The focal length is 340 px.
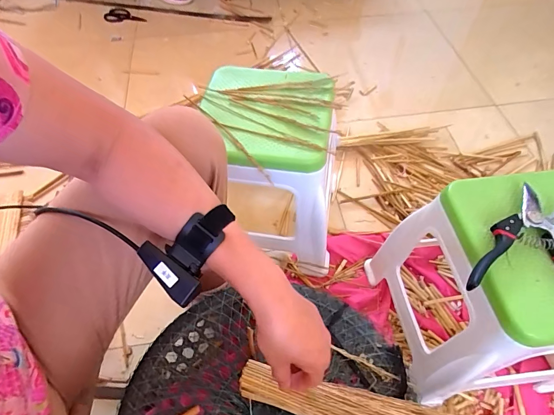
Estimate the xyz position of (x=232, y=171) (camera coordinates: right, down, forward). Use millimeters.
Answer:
(-75, -59, 576)

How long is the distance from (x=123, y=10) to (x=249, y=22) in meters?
0.59

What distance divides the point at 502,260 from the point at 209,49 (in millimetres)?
1229

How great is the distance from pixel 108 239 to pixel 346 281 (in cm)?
52.2

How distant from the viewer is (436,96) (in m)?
1.10

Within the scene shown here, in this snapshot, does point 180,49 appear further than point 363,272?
Yes

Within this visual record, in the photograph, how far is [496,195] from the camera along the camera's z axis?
1.544 ft

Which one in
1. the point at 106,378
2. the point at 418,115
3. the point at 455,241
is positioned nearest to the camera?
the point at 455,241

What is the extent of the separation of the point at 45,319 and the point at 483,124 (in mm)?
1149

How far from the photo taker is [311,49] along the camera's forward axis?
5.515 ft

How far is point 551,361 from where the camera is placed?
0.54 metres

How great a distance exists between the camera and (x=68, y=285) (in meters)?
0.37

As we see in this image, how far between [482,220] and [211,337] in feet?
1.32

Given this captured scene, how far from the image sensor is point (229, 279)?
1.022 feet

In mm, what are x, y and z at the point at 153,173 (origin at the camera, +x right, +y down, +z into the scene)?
(-111, -30, 308)

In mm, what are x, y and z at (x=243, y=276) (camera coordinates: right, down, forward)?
(-31, 64, 307)

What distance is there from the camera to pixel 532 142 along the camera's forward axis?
0.99 metres

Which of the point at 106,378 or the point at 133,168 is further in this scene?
the point at 106,378

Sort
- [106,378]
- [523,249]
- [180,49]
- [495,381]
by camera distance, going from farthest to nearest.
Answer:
[180,49] > [106,378] > [495,381] > [523,249]

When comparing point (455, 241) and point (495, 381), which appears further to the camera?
point (495, 381)

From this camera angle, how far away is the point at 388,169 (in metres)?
0.94

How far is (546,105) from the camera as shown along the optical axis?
108.7 cm

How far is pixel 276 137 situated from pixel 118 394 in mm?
530
